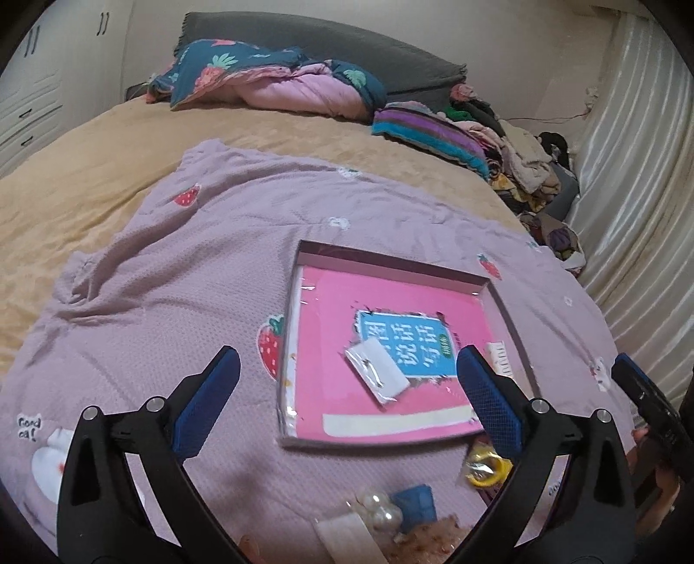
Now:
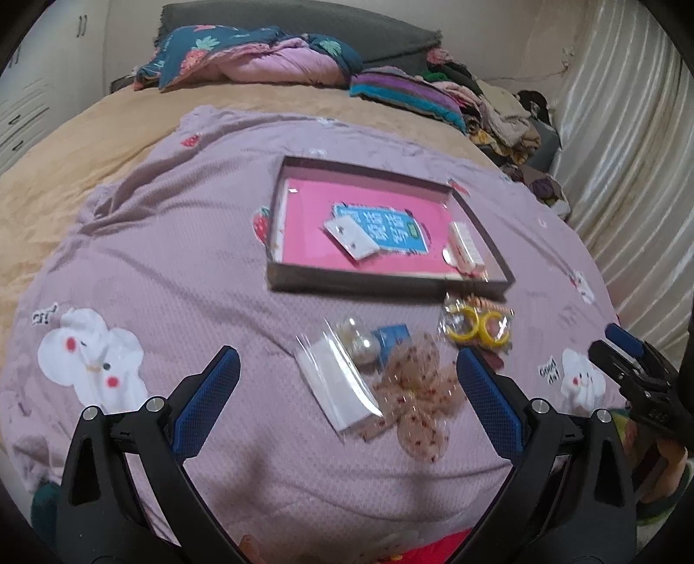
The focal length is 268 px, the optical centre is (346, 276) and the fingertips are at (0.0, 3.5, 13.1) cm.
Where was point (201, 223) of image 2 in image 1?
[195, 336]
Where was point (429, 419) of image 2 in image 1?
out of view
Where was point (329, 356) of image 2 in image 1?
[349, 531]
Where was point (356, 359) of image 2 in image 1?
[377, 531]
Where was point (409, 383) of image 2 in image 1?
[426, 548]
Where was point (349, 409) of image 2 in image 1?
out of view
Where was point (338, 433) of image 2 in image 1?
out of view
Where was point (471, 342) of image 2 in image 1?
[491, 486]
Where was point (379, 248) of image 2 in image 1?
[408, 381]
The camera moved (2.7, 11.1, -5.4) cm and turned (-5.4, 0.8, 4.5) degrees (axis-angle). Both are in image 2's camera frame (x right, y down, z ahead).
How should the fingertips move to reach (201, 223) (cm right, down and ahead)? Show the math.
Match in image 1: (195, 336)
Lens distortion: too large to triangulate
Depth ≈ 27.9 cm
Right of the camera ≈ -17.2 cm
Down from the camera ≈ -6.3 cm
From the fingertips = (right, down, depth) - fingertips = (-17.2, -6.3, 27.9) - (0.0, 3.5, 13.1) = (-17.2, -9.8, 14.8) cm
If I closed now, would that point be between the fingertips? no
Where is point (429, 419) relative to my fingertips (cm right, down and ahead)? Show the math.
Match in image 1: out of view, so can't triangulate
Depth ≈ 18.1 cm
Right of the camera ≈ 6.5 cm
Down from the camera ≈ 11.2 cm
From the fingertips = (right, down, depth) - fingertips = (6.5, 11.2, 18.1) - (0.0, 3.5, 13.1) = (6.5, 7.7, 5.0) cm
If I closed now, would that point be between the fingertips? no
